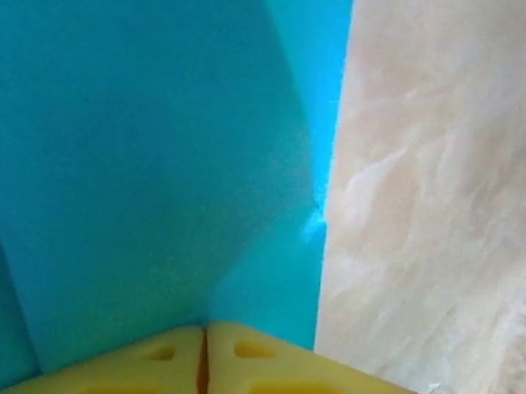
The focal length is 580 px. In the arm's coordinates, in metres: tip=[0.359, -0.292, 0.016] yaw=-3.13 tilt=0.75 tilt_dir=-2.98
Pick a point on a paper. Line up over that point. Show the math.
Paper: at (103, 74)
Spot straight below the gripper: (198, 346)
Offset right in the picture ≈ -0.017 m
Offset up in the picture ≈ 0.048 m
Picture right, in the arm's axes = (cos(yaw), sin(yaw)) = (cos(-3.13), sin(-3.13)) = (-1.000, -0.012)
Picture up, in the arm's axes = (-sin(yaw), cos(yaw)) = (0.012, -1.000)
Move = offset right × picture right + offset up × picture up = -0.017 × (-1.000, -0.012) + 0.048 × (0.012, -1.000) = (0.018, -0.048) m
Goal = tip + move = (0.359, -0.292) + (0.018, -0.048) = (0.377, -0.340) m
Length of the move = √(0.018² + (-0.048)²) = 0.051 m
Lined up to begin with (within 0.02 m)? 0.051 ≥ 0.02, so no
